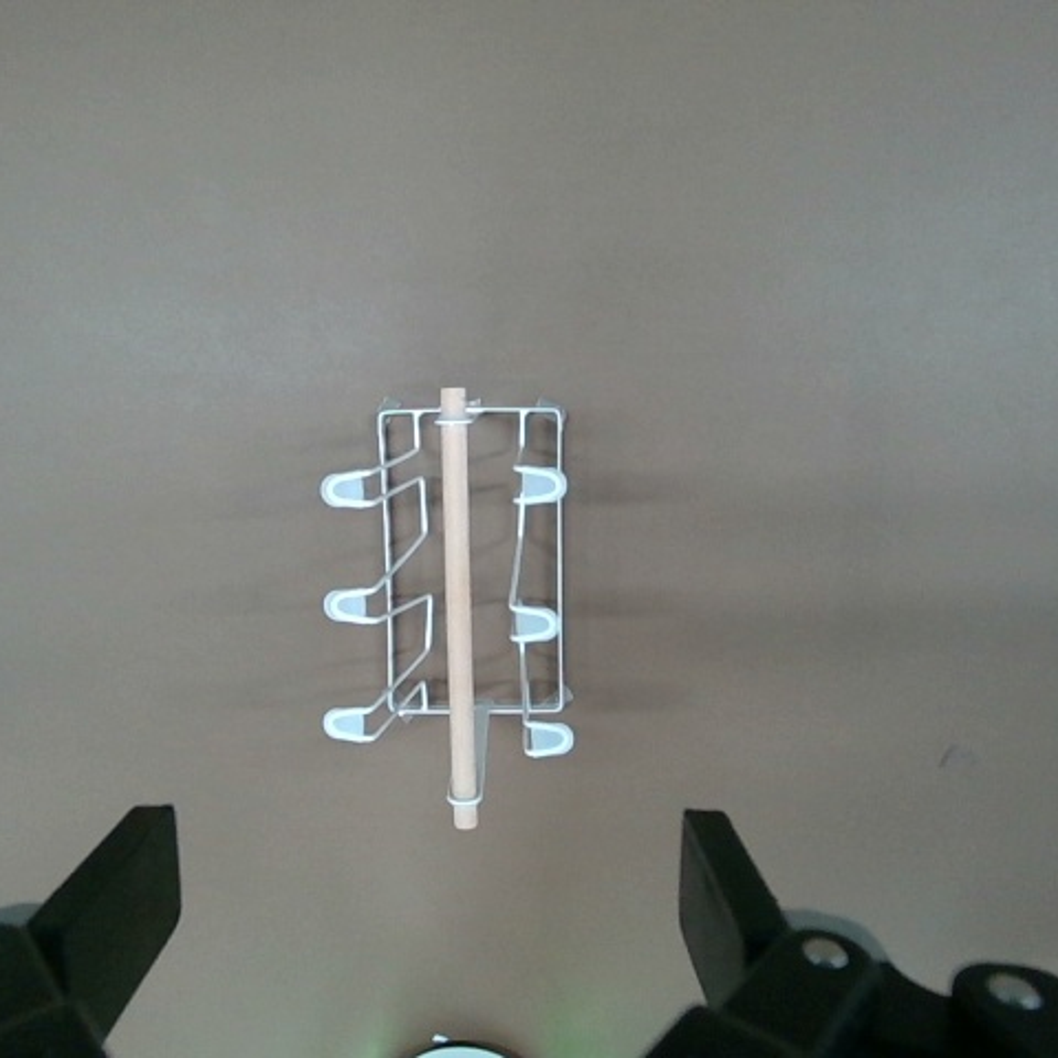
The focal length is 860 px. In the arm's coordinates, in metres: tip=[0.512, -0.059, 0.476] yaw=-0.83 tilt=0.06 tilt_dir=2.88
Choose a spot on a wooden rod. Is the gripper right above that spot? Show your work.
Wooden rod: pixel (455, 397)
Going straight down, the gripper lands at: (500, 545)
Gap right in the image: about -0.017 m
Gap up in the image: about 0.102 m
Image right, in the arm's axes = (cos(yaw), sin(yaw)) = (cos(-0.83), sin(-0.83)) = (0.675, -0.738)
Image up, in the arm's axes = (-sin(yaw), cos(yaw)) = (0.738, 0.675)
Move = gap right * image right + gap up * image up = -0.017 * (0.675, -0.738) + 0.102 * (0.738, 0.675) = (0.064, 0.081) m
Target = tip + move = (0.512, -0.059) + (0.064, 0.081) = (0.576, 0.022) m
Distance to move = sqrt(0.064^2 + 0.081^2) = 0.103 m
Lined up (within 0.02 m)? 0.103 >= 0.02, so no
